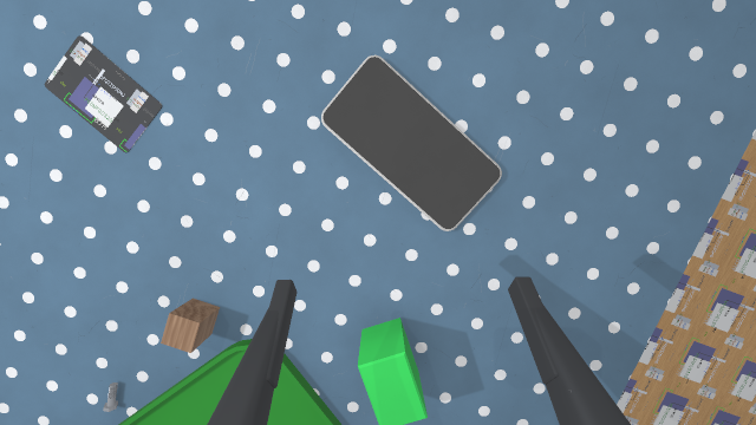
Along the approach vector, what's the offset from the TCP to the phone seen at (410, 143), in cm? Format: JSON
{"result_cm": 14.0}
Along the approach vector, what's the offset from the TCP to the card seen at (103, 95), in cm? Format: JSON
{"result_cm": 17.6}
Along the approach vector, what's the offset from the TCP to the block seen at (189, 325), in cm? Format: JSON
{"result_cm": 3.6}
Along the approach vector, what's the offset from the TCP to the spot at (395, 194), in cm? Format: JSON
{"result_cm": 12.1}
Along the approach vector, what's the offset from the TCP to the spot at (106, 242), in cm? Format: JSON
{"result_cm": 9.9}
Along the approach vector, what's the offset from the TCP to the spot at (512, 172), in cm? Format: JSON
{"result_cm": 13.0}
